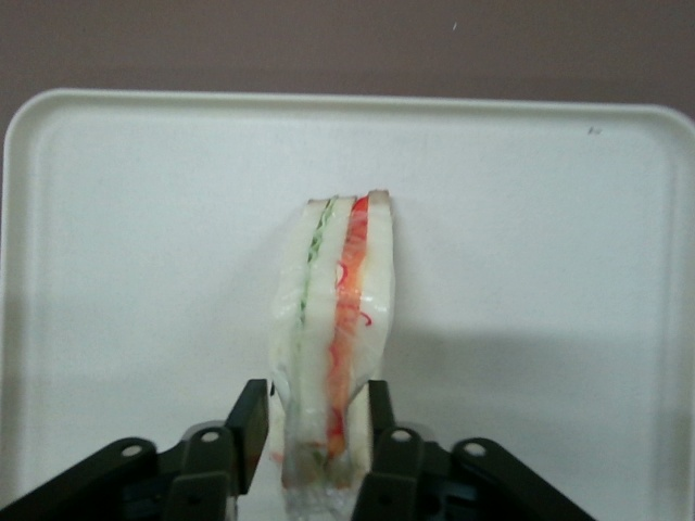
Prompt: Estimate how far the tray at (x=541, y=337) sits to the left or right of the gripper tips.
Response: right: 117 mm

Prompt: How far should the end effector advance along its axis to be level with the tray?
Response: approx. 66 mm

